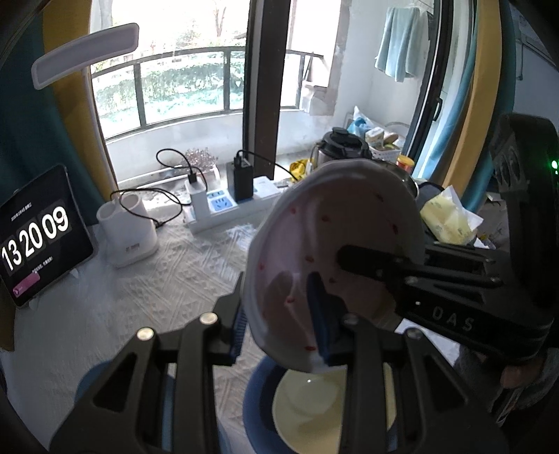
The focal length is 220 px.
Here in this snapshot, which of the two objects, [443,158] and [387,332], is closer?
[387,332]

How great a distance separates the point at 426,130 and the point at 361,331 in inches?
42.48

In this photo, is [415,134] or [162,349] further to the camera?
[415,134]

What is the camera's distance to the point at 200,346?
0.061m

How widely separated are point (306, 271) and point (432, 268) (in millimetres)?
83

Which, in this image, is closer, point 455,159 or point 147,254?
point 147,254

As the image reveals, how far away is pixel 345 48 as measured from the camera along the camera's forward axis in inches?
58.02

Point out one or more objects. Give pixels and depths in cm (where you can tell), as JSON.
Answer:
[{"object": "yellow bowl", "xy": [314, 409]}, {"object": "blue plate", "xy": [259, 412]}, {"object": "pink bowl", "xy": [332, 251], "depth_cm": 14.5}]

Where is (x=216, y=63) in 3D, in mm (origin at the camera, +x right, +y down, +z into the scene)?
(-475, -1250, 1251)

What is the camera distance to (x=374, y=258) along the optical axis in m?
0.118

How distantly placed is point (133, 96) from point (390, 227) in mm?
1831

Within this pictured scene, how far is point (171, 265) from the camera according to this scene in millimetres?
293

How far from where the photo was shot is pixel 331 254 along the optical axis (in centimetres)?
14.5

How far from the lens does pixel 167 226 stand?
1.137ft

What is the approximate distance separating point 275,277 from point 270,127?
42.7 cm

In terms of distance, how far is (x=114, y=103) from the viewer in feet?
3.542

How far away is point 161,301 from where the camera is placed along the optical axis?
0.249m

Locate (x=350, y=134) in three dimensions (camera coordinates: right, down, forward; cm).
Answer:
(11.4, -14.2, 29.9)
